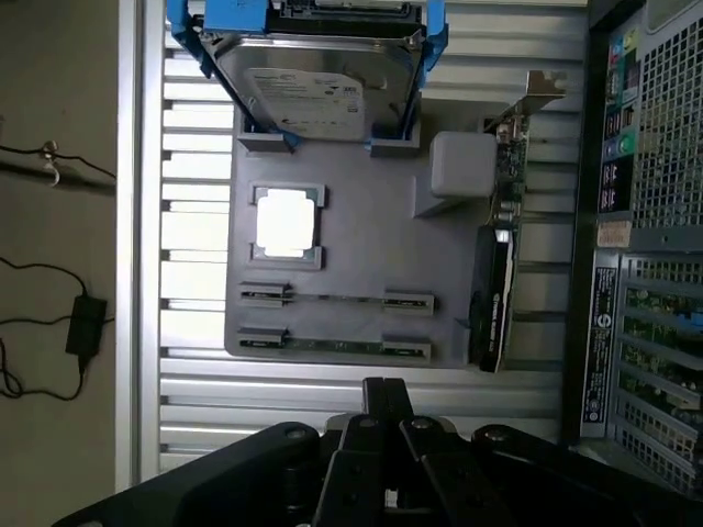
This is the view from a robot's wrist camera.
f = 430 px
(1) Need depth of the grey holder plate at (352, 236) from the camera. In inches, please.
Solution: It's about 13.1 in away.
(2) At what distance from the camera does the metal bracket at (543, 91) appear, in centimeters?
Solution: Approximately 21.0 cm.
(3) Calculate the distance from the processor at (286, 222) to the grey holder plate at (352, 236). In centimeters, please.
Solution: It comes to 5.1 cm.
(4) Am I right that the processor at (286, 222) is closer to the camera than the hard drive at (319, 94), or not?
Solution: No
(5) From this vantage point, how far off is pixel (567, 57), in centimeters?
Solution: About 33.2 cm.
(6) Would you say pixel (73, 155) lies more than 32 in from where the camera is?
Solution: Yes
